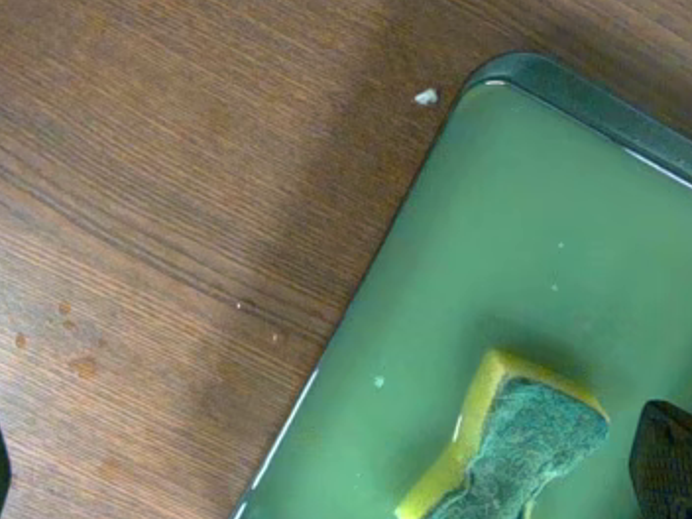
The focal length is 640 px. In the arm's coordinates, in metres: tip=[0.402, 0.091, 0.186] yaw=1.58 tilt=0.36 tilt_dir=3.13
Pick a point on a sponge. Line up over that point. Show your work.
Sponge: pixel (533, 421)
Going straight down, the gripper lands at: (318, 249)
Gap right in the picture ≈ 0.091 m
Gap up in the picture ≈ -0.068 m
Picture right, in the arm's axes = (cos(yaw), sin(yaw)) = (cos(1.58), sin(1.58)) = (-0.009, 1.000)
Picture up, in the arm's axes = (-sin(yaw), cos(yaw)) = (-1.000, -0.009)
Move = gap right · picture right + gap up · picture up = 0.091 · (-0.009, 1.000) + (-0.068) · (-1.000, -0.009) = (0.067, 0.092) m
Target = tip + move = (0.402, 0.091) + (0.067, 0.092) = (0.469, 0.183) m
Distance to move = √(0.067² + 0.092²) = 0.114 m
Already lined up (within 0.02 m)? 0.114 ≥ 0.02, so no
